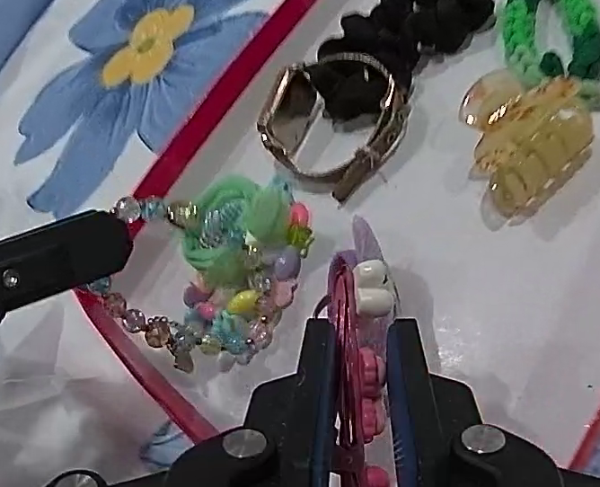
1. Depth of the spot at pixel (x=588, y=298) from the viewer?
Roughly 13.9 cm
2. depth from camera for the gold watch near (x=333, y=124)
Roughly 23.6 cm
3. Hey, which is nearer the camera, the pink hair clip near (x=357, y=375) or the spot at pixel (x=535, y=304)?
The pink hair clip near (x=357, y=375)
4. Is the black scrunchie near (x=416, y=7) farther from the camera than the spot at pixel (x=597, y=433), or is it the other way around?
The black scrunchie near (x=416, y=7)
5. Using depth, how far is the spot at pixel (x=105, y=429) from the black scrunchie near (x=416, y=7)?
Roughly 22.0 cm
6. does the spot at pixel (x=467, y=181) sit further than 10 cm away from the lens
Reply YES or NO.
YES
